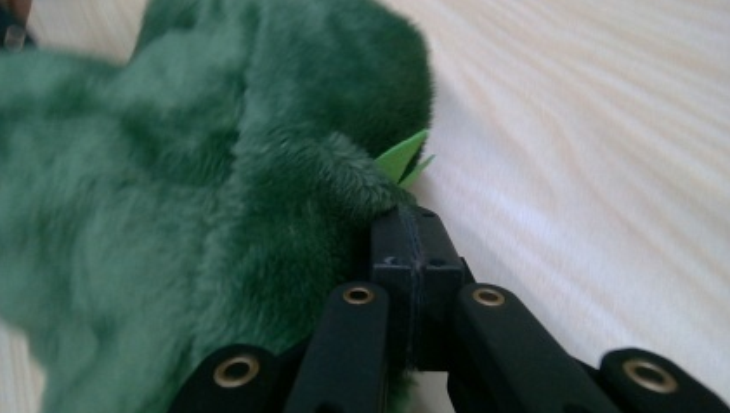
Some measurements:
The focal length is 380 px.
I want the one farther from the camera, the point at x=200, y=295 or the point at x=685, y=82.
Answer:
The point at x=685, y=82.
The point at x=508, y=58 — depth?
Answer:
15.9 cm.
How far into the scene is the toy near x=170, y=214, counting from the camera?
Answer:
9.3 cm.
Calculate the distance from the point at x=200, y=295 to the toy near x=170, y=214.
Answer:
2.3 cm.
